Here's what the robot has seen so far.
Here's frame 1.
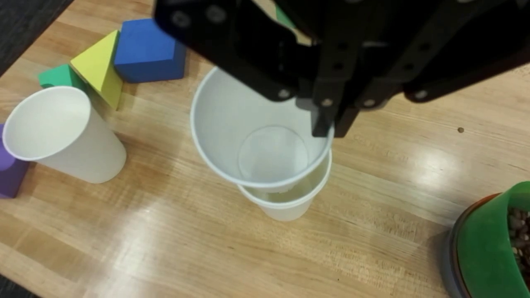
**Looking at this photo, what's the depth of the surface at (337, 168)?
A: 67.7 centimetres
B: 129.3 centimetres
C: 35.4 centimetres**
C

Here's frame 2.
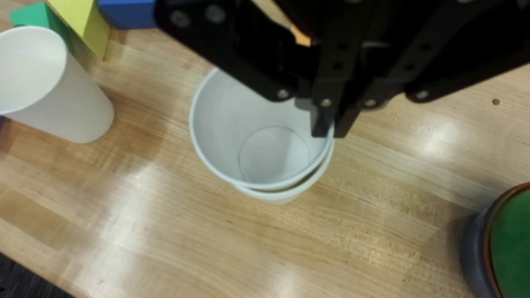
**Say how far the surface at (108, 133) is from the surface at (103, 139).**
0.9 centimetres

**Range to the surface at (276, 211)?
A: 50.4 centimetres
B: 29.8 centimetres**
B

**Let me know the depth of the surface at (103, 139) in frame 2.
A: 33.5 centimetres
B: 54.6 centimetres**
A

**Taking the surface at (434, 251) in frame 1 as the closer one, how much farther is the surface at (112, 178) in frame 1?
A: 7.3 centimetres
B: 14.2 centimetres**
A

